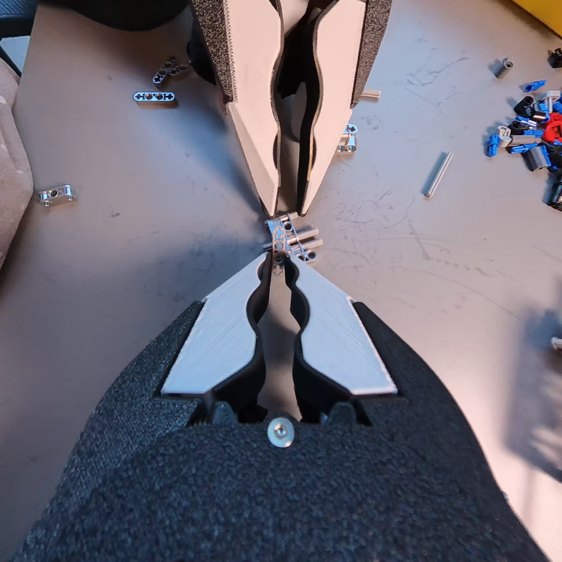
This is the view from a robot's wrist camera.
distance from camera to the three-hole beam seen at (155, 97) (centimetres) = 18.2
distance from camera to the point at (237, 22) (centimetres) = 10.1
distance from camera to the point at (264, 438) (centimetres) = 5.1
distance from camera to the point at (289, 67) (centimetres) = 14.6
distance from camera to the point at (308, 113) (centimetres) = 13.5
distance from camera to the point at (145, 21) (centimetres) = 19.7
